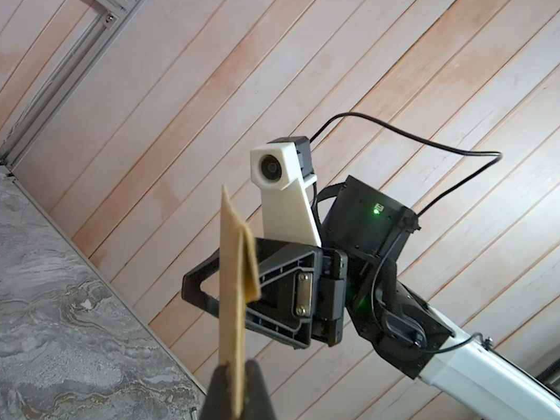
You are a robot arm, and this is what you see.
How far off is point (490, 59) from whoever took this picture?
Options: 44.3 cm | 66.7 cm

66.7 cm

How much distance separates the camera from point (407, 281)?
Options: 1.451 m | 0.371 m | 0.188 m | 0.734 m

0.734 m

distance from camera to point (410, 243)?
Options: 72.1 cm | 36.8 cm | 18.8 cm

72.1 cm

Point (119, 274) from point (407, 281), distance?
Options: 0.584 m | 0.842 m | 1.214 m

0.584 m

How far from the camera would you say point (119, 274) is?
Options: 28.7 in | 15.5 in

28.7 in

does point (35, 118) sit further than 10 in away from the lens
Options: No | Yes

Yes

